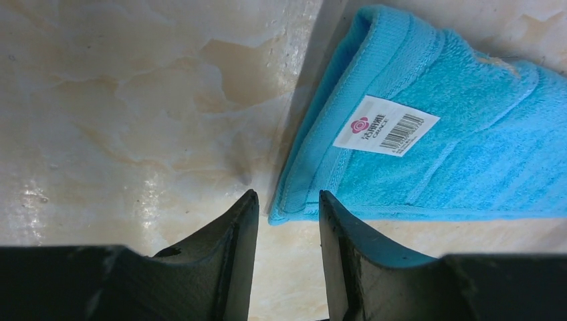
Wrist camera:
Prompt: So if I just push forward from here, do I pass within 3 centimeters of the barcode tag? (yes/no)
Response: no

Prompt: Find the distance between the cyan towel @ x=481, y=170 and the camera. Roughly is fine.
Response: about 20 centimeters

Prompt: For the next grasp on the cyan towel, shift left or shift right?
Response: right

Prompt: What is the distance between the camera and the barcode tag? Roughly is fine.
Response: about 14 centimeters

